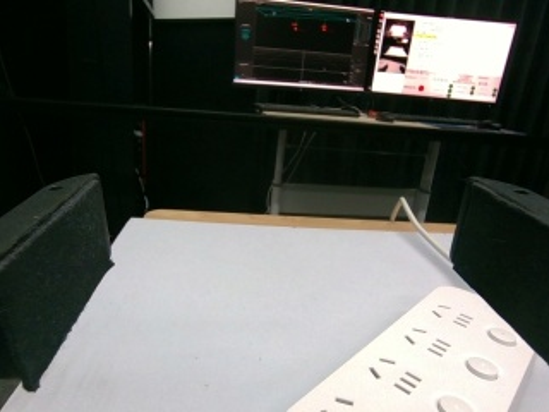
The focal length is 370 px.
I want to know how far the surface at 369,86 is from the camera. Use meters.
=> About 1.779 m
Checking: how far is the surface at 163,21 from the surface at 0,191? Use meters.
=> About 1.212 m
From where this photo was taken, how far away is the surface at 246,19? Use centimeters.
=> About 157.8 cm
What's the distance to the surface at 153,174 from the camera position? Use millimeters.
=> About 2058 mm
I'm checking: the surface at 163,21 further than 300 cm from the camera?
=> No
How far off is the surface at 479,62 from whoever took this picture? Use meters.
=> About 1.822 m
